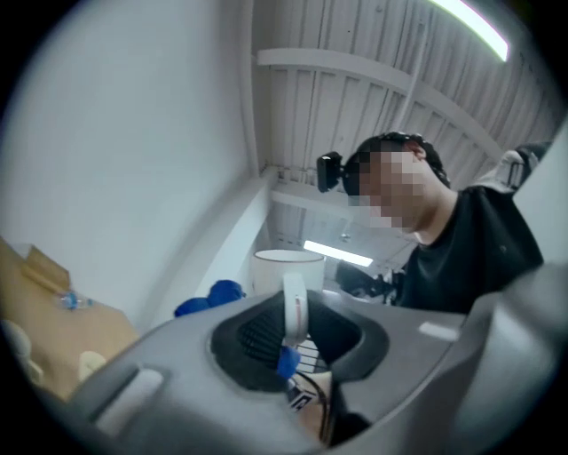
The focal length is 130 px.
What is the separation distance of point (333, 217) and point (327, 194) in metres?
0.572

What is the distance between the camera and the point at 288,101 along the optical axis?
1148 mm

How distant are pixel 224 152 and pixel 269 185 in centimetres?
75.6

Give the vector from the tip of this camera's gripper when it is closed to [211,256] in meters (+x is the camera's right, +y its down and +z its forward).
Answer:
(-0.620, 0.196, 0.889)

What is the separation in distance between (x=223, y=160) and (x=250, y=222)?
2.350ft

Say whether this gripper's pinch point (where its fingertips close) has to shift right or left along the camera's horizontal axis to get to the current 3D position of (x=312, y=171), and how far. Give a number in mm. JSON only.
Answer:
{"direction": "right", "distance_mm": 362}

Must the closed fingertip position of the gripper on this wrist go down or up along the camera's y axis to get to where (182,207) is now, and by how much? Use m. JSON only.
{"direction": "up", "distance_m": 0.189}

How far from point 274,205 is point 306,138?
137.7cm

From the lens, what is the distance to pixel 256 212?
61.32 inches

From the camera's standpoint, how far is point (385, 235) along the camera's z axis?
2228mm

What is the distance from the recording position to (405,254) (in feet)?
7.888

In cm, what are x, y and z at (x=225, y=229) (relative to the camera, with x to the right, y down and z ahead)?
(-55.3, 3.5, 116.0)

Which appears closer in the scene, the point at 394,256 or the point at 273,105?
the point at 273,105

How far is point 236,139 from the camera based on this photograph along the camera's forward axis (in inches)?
45.87

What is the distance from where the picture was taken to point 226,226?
3.889 ft

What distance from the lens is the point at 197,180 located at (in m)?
0.904

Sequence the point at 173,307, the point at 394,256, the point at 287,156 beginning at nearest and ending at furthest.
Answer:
the point at 173,307 → the point at 287,156 → the point at 394,256

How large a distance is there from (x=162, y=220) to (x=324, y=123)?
1.750m

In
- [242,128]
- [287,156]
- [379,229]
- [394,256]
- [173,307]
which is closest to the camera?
[173,307]

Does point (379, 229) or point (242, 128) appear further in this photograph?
point (379, 229)

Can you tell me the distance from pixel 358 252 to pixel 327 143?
2.498m

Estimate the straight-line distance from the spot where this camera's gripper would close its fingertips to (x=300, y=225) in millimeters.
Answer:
2673

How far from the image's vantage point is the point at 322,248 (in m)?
2.217

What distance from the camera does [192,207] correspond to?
3.029 ft

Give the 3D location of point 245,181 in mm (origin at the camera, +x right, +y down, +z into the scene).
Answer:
(-507, -548, 1572)

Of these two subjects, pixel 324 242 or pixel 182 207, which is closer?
pixel 182 207

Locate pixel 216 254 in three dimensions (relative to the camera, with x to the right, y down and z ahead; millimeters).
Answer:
(-571, 236, 1017)
